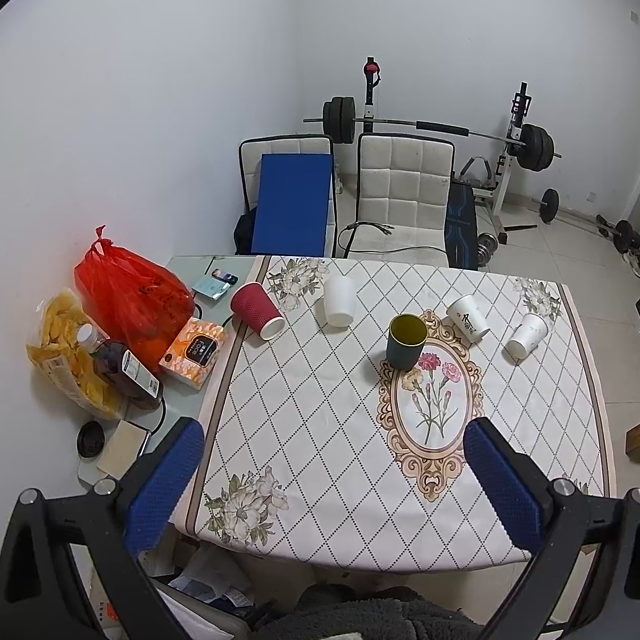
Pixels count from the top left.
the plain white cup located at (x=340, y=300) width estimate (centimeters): 7.1
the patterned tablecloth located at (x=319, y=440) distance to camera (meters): 0.564
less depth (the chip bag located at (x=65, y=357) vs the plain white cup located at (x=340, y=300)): chip bag
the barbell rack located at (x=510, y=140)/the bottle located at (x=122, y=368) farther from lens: barbell rack
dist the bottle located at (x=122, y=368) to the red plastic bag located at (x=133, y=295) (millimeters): 172
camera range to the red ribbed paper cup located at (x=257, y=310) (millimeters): 663
